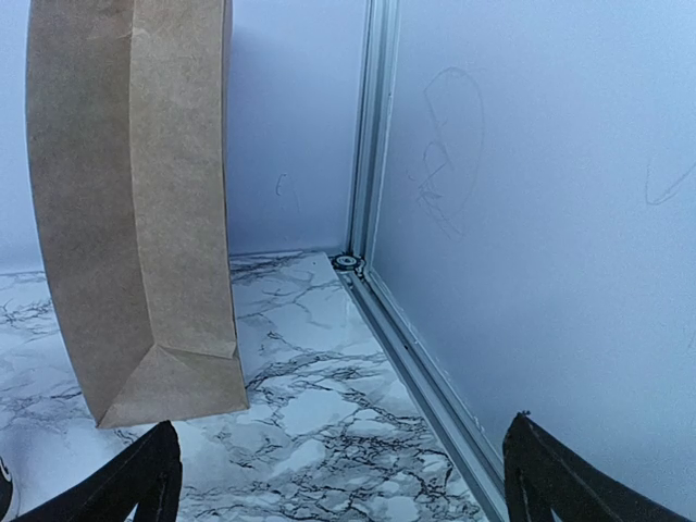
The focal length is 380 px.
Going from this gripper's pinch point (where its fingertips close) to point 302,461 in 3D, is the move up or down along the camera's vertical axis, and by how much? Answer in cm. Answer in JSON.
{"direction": "down", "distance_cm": 8.1}

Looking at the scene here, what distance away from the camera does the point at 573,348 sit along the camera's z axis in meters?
0.205

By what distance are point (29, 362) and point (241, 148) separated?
0.342 meters

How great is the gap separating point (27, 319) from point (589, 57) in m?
0.541

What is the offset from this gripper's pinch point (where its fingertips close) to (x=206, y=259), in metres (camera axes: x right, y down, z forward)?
(-0.075, -0.051, 0.105)

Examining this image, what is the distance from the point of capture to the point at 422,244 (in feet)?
1.301

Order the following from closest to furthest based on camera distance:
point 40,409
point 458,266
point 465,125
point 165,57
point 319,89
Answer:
point 165,57
point 40,409
point 465,125
point 458,266
point 319,89

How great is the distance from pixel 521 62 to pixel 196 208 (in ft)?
0.801

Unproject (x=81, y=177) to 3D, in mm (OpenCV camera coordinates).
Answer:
(-133, -41, 160)

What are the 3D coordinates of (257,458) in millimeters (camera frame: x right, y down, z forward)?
(-54, 132, 219)

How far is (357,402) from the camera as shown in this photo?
271 mm

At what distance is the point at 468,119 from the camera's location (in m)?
0.300

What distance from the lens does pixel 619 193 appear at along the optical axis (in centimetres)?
16.9

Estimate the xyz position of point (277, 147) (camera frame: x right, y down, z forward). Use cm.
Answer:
(-7.8, -13.9, 45.8)

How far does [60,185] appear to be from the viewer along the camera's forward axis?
0.151m

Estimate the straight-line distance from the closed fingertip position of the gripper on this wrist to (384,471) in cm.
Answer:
15.4

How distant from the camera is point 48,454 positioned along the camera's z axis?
184 mm

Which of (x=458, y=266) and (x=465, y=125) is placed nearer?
(x=465, y=125)

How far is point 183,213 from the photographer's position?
0.189 metres

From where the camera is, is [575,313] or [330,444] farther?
[330,444]

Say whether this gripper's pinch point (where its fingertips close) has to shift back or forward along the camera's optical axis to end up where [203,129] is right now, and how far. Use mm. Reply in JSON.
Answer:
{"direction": "forward", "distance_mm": 74}

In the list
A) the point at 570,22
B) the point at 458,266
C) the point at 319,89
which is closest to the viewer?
the point at 570,22

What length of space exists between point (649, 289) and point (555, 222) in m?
0.082

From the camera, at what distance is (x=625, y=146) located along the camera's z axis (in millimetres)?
161

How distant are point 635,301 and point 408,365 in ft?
0.678

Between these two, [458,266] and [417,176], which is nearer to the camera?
[458,266]

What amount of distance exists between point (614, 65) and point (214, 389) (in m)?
0.330
